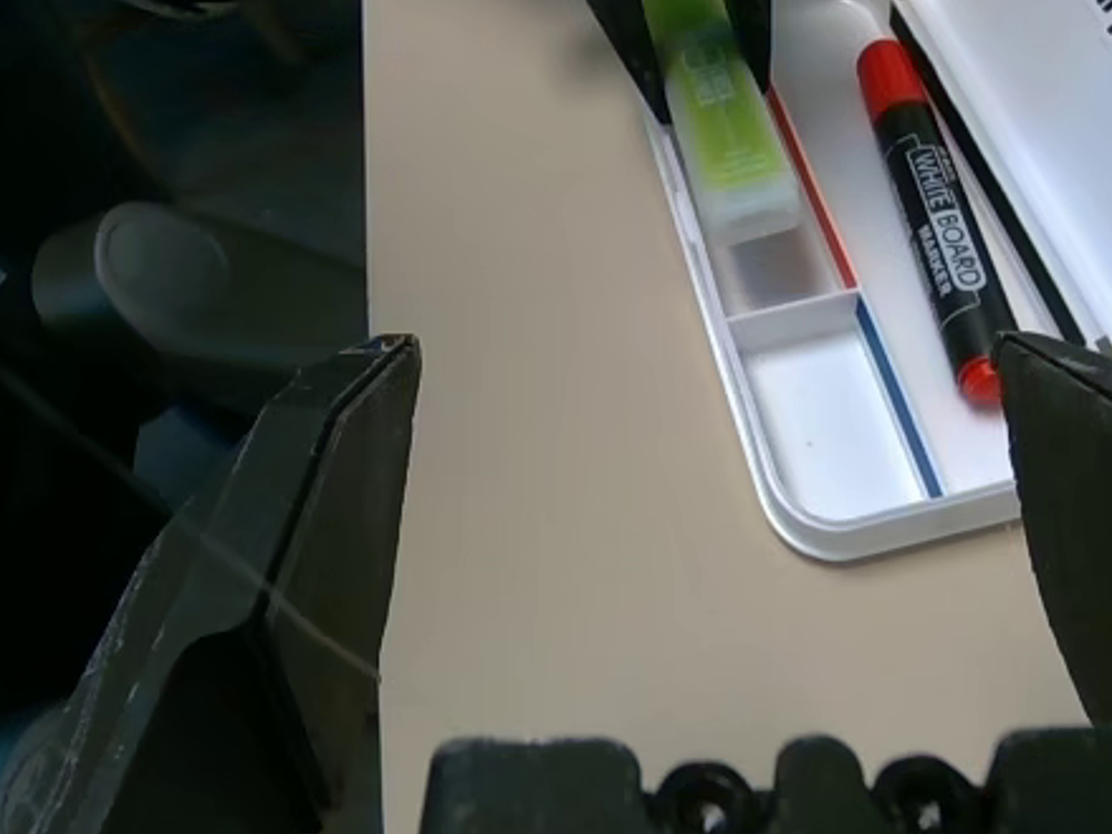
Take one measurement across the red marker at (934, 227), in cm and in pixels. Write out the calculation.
True size ≈ 1.7 cm
Edge pixels: (910, 235), (972, 215)
Size in the image = √((972 − 910)² + (235 − 215)²) = 65 px
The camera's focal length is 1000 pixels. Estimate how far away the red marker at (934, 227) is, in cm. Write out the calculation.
Depth = focal length × true size / size in the image = 1000 × 1.7 / 65 = 26.2 cm
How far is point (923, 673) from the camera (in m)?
0.211
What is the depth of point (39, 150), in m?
0.601
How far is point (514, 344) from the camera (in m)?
0.273
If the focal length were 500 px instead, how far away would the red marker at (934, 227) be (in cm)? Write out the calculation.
Depth = focal length × true size / size in the image = 500 × 1.7 / 65 = 13.1 cm
